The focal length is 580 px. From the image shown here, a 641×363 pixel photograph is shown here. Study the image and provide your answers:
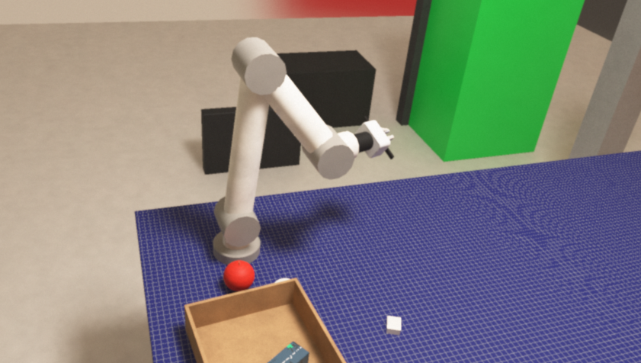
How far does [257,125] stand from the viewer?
4.206 feet

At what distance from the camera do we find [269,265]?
1.471 metres

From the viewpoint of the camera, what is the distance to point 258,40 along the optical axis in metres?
1.243

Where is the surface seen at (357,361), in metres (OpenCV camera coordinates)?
(0.080, 0.388, 1.237)

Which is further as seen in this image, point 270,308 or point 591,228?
point 591,228

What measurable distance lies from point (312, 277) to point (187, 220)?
40.3 centimetres

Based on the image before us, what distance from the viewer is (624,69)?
7.731 feet

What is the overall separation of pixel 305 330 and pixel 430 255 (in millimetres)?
447

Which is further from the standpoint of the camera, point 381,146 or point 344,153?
point 381,146

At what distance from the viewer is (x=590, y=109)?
2551mm

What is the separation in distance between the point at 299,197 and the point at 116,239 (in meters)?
1.216

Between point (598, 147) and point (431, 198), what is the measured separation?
1.164 m

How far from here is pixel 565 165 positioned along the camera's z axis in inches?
80.60

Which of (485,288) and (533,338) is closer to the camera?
(533,338)

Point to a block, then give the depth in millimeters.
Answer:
(393, 325), 1312 millimeters

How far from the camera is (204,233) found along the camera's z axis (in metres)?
1.554

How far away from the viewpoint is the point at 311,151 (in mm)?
1317

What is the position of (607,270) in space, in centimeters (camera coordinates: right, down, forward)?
(78.4, 24.2, 157.1)
